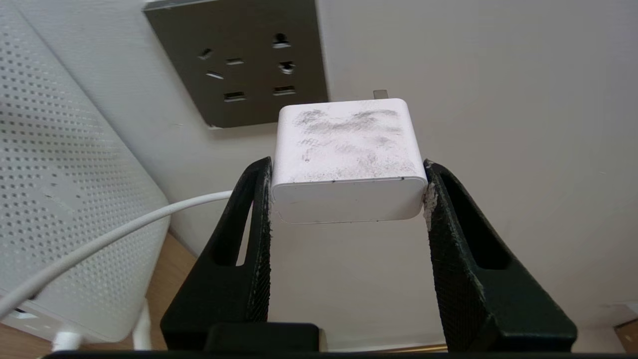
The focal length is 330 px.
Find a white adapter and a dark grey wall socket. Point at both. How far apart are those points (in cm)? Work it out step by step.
White adapter: pixel (349, 175), depth ≈ 11.8 cm
Dark grey wall socket: pixel (242, 44), depth ≈ 16.0 cm
Difference in the image plane ≈ 8.1 cm
Depth difference = 16.0 - 11.8 = 4.2 cm
Distance = √(difference in the image plane² + depth difference²) = √(8.1² + 4.2²) = 9.1 cm
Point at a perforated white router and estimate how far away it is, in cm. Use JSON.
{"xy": [78, 187], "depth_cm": 18.9}
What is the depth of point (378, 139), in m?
0.128
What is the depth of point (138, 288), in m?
0.228
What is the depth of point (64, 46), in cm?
16.0
